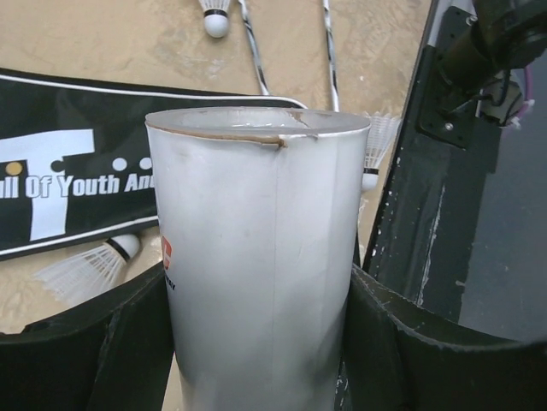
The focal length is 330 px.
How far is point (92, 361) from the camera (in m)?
0.069
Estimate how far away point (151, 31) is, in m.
0.365
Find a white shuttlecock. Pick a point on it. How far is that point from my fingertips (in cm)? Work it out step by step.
Where the fingertips would meet: at (260, 263), depth ≈ 14.8 cm
White shuttlecock: at (84, 276), depth ≈ 26.1 cm
Ahead = object depth − fingertip depth = 26.1 − 14.8 = 11.3 cm
Right of the fingertips ≈ -14.6 cm
Down from the fingertips ≈ 2.9 cm
Total distance = √(ahead² + right² + down²) = √(11.3² + (-14.6)² + 2.9²) = 18.7 cm
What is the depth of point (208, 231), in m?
0.081
